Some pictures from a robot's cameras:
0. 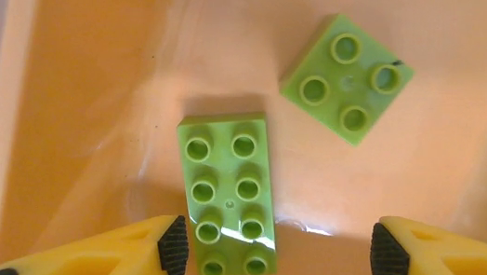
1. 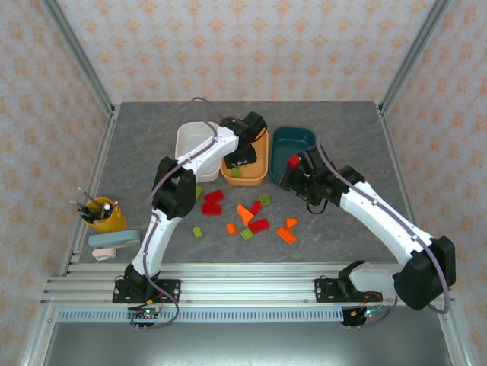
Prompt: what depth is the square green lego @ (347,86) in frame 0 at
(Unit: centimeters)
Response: 11.6 centimetres from the camera.

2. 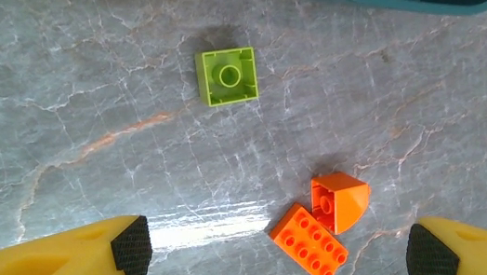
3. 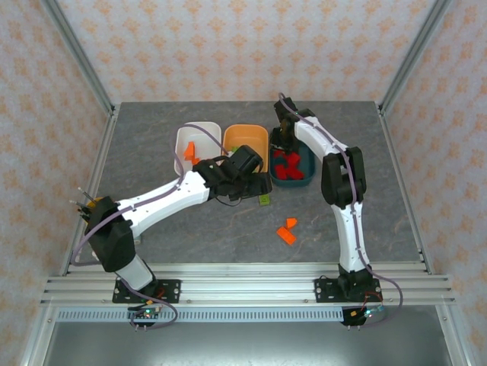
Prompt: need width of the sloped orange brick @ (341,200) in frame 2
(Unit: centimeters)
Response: 4.3 centimetres wide.

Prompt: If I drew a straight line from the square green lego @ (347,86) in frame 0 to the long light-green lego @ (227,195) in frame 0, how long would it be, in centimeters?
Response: Roughly 5.8 centimetres in a straight line.

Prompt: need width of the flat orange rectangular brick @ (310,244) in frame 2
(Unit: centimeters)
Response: Best guess: 3.2 centimetres.

